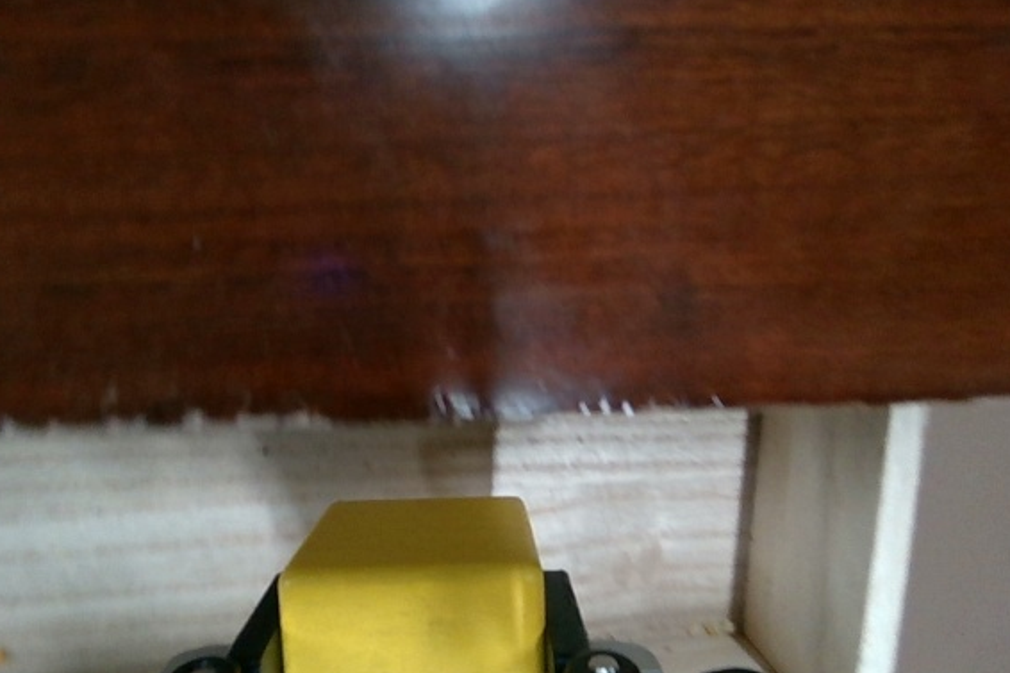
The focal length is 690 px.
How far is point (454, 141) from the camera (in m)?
0.097
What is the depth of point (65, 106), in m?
0.091
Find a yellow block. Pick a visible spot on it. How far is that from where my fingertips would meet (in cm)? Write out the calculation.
Where the fingertips would meet: pixel (421, 604), depth ≈ 16.4 cm
Yellow block: pixel (413, 600), depth ≈ 12.7 cm
Ahead = object depth - fingertip depth = 12.7 - 16.4 = -3.7 cm
Right of the fingertips ≈ 0.1 cm
Down from the fingertips ≈ -1.4 cm
Total distance = √(ahead² + right² + down²) = √((-3.7)² + 0.1² + (-1.4)²) = 4.0 cm
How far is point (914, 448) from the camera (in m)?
0.157
